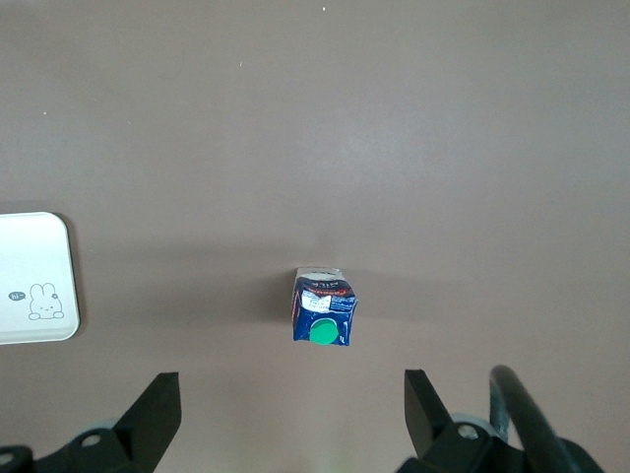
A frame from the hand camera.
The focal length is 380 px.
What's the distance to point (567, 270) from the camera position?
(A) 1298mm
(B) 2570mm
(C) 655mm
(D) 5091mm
C
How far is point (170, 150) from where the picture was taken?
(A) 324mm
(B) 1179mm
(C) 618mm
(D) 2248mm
C
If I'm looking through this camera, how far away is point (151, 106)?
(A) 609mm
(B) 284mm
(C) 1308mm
A
